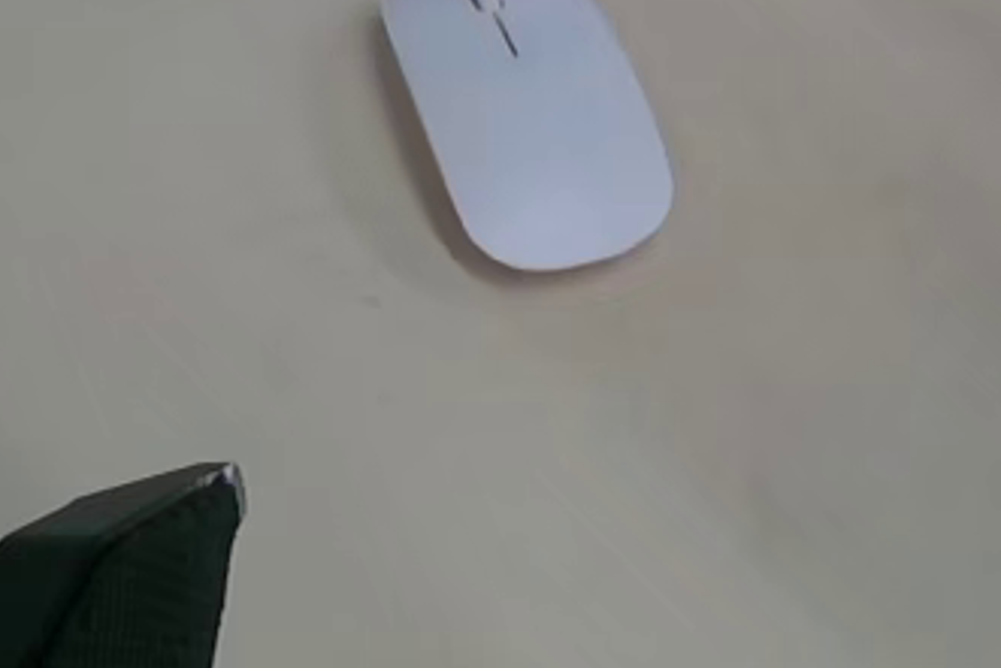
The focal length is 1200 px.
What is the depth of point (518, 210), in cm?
28.4
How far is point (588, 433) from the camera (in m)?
0.25
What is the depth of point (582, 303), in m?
0.27
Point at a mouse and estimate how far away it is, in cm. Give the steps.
Pixel: (524, 89)
Edges: (434, 148), (634, 71)
Size in the image = √((634 - 434)² + (148 - 71)²) = 214 px
True size ≈ 5.7 cm
Depth = focal length × true size / size in the image = 1200 × 5.7 / 214 = 32.0 cm
